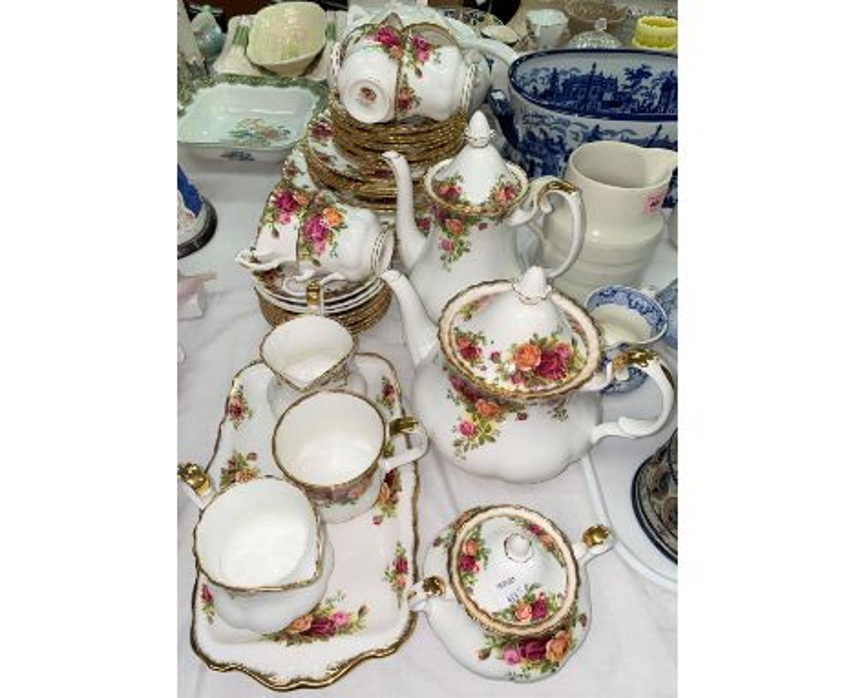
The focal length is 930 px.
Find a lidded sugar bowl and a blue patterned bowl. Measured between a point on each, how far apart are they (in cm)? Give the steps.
Lidded sugar bowl: pixel (508, 591), depth ≈ 69.7 cm
Blue patterned bowl: pixel (585, 103), depth ≈ 122.1 cm
Offset across the image ≈ 52.6 cm
Depth offset = 122.1 - 69.7 = 52.4 cm
Total distance = sqrt(offset across the image^2 + depth offset^2) = sqrt(52.6^2 + 52.4^2) = 74.2 cm
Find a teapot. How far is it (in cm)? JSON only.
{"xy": [517, 377], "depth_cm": 75.1}
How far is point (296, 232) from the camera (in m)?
0.920
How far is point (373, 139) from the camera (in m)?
1.030
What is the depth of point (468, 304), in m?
0.799
